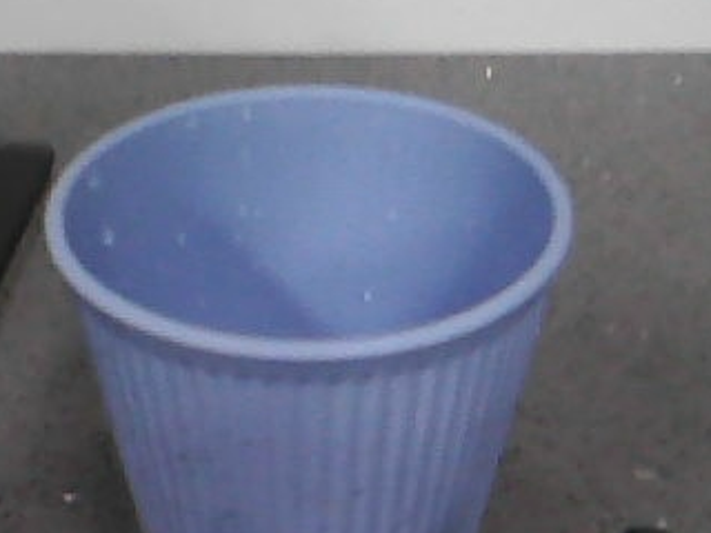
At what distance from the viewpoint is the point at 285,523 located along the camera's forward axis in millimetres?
166

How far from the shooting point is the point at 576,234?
37.4cm

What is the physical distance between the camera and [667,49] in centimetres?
49.4

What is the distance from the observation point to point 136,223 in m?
0.190

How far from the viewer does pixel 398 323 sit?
21.8 centimetres

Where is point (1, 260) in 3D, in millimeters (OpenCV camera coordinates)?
(-111, -2, 335)

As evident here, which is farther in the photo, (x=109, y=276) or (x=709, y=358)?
(x=709, y=358)

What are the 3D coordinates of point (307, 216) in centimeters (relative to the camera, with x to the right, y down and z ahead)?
(-0.9, -1.0, 21.2)

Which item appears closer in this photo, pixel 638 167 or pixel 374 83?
pixel 638 167

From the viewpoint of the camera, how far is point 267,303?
216 mm

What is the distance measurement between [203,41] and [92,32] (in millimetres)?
48

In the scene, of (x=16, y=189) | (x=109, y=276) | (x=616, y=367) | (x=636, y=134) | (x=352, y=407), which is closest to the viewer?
(x=352, y=407)

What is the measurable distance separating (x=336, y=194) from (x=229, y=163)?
22mm

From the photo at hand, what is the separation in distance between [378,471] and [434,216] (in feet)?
0.221

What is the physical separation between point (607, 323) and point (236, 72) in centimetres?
21.4

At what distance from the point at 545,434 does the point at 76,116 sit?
0.239 meters

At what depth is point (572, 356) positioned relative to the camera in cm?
31.4

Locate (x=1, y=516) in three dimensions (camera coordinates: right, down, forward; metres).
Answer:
(-0.084, 0.059, 0.251)

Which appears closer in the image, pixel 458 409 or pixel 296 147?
pixel 458 409

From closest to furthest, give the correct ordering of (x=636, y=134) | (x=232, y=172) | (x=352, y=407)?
1. (x=352, y=407)
2. (x=232, y=172)
3. (x=636, y=134)

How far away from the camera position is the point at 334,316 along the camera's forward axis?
0.723 feet

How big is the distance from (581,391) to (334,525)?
5.81 inches

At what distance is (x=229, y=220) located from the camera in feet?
0.677
